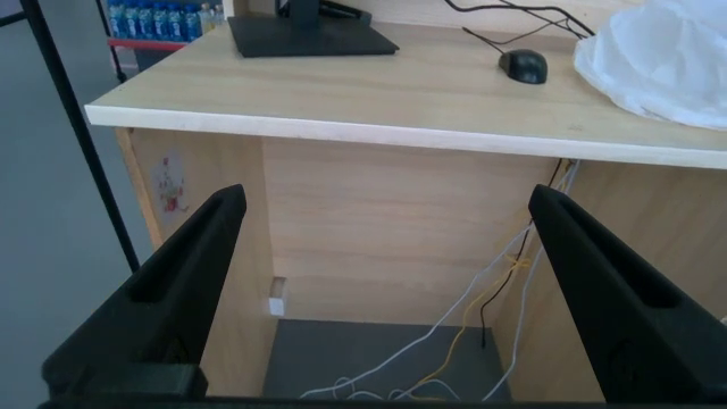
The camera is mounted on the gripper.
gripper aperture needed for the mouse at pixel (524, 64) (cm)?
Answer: I'd estimate 6.0 cm.
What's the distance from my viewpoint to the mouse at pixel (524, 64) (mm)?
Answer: The mouse at pixel (524, 64) sits about 487 mm away.
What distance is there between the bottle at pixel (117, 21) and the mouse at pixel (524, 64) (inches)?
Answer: My estimate is 70.3 in.
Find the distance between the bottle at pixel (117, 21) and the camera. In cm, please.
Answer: Roughly 158.1 cm from the viewpoint.
